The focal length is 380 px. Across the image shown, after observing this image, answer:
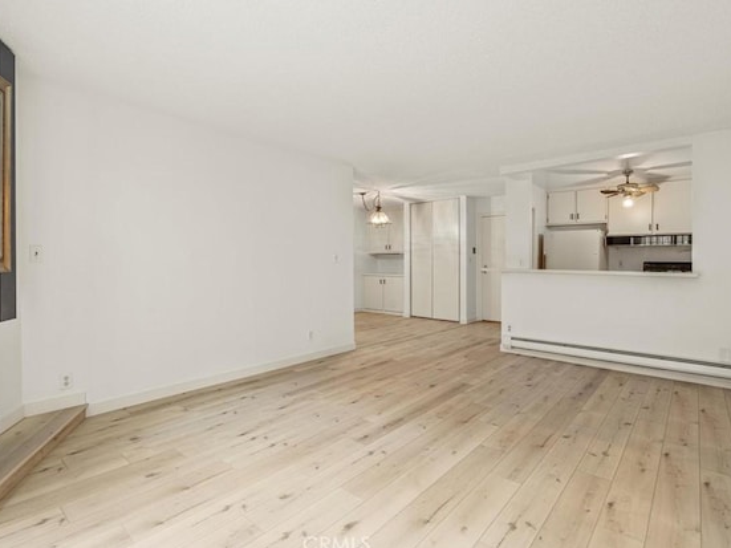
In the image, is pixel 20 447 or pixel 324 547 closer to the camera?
pixel 324 547

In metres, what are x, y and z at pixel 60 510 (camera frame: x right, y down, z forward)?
(-1.43, 1.11, 1.88)

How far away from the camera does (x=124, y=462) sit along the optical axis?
7.58 feet

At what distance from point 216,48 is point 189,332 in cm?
238

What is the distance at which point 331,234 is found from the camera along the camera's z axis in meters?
4.80

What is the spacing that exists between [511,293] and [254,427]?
3642 millimetres

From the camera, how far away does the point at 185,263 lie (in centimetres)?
353

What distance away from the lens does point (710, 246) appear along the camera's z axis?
3.54 m

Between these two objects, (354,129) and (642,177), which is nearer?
(354,129)

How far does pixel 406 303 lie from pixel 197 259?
511 cm

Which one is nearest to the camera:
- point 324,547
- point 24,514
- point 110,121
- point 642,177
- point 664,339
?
point 324,547

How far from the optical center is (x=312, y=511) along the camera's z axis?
181 cm

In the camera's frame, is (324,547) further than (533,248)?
No

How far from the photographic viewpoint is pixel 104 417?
2.99 metres

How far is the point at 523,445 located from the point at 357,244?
6.99 metres

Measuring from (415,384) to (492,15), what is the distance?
2964 mm

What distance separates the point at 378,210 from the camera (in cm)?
649

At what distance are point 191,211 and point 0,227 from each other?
4.57 feet

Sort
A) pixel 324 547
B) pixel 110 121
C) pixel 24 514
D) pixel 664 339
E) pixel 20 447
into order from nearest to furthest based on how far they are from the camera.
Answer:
pixel 324 547, pixel 24 514, pixel 20 447, pixel 110 121, pixel 664 339

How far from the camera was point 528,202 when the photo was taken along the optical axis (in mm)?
5132

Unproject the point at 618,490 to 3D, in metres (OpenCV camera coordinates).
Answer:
(1.30, 1.11, 1.89)

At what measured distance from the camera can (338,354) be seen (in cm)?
486

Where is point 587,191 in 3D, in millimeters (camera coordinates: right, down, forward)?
(3486, -1289, 5802)
